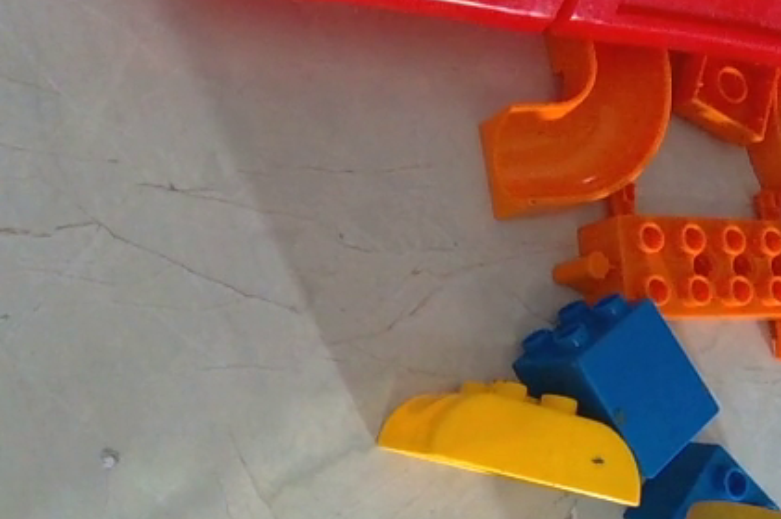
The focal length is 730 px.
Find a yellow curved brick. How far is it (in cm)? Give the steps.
Position in the image: (509, 440)
Edges: (398, 405), (635, 458)
Apparent span = sqrt((635 - 398)**2 + (458 - 405)**2) = 243 px
Real span ~ 6.3 cm
Depth = focal length * real span / apparent span = 730 * 6.3 / 243 = 18.9 cm
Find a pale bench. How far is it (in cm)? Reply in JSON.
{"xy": [0, 288], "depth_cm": 18.2}
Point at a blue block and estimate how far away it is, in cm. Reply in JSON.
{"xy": [622, 371], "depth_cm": 19.5}
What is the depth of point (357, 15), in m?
0.225
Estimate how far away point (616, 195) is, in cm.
23.5
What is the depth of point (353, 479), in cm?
20.1
